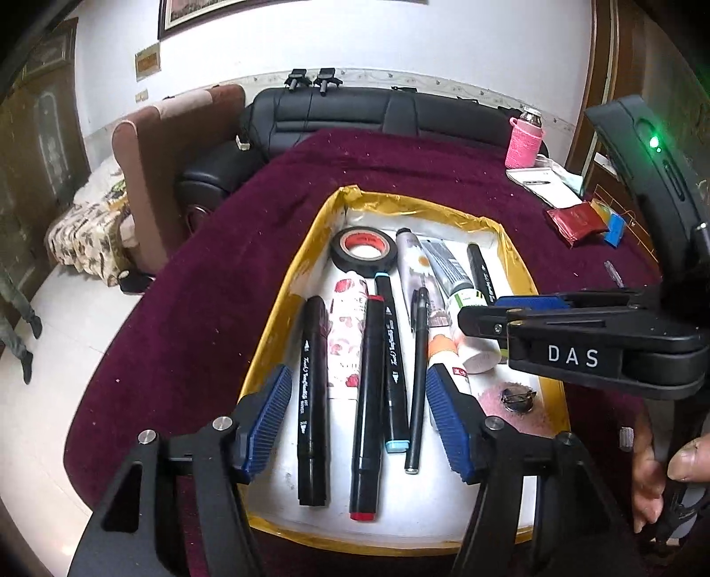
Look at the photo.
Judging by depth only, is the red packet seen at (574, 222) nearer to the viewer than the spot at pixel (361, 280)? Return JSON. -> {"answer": false}
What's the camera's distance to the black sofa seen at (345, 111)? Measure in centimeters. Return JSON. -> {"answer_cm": 121.6}
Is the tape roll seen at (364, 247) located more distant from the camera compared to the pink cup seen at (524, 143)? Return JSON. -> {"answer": false}
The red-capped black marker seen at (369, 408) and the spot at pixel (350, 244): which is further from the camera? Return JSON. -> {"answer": "spot at pixel (350, 244)"}
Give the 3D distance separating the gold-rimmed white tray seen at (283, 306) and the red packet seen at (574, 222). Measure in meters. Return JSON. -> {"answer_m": 0.473}
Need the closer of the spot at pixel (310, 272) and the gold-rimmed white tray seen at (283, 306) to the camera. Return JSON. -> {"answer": "gold-rimmed white tray seen at (283, 306)"}
